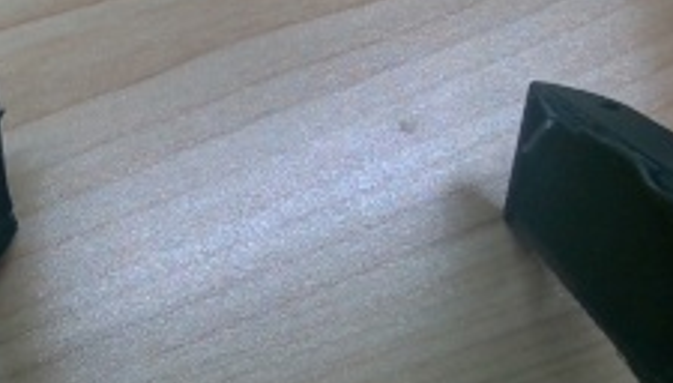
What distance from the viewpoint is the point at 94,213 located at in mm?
102

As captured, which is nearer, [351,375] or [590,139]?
[590,139]

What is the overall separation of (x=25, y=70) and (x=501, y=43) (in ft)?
0.287

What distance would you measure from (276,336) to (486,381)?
0.105 feet

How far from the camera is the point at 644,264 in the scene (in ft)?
0.242

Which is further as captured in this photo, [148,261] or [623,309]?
[148,261]

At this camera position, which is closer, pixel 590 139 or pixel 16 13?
pixel 590 139

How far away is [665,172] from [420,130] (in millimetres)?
50

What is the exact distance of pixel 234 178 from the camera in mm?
108

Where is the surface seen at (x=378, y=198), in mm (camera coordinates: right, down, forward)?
(6, 1, 112)

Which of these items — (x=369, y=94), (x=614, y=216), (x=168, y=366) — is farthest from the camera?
(x=369, y=94)

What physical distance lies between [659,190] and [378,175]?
0.161 ft

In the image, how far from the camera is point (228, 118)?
11.1cm

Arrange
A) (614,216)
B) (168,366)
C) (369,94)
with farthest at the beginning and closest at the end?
(369,94)
(168,366)
(614,216)

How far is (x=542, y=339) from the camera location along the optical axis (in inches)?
4.33

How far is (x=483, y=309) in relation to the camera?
11.0cm

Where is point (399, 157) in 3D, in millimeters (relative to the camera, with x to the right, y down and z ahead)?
(10, -6, 115)

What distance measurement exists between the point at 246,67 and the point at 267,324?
4.5 centimetres

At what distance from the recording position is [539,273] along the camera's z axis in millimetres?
113

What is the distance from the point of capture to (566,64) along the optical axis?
0.127 metres

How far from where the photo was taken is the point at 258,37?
0.117 m

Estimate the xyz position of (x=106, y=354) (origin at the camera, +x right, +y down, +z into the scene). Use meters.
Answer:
(-0.035, 0.025, 0.096)

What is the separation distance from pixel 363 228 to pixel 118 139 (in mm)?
44
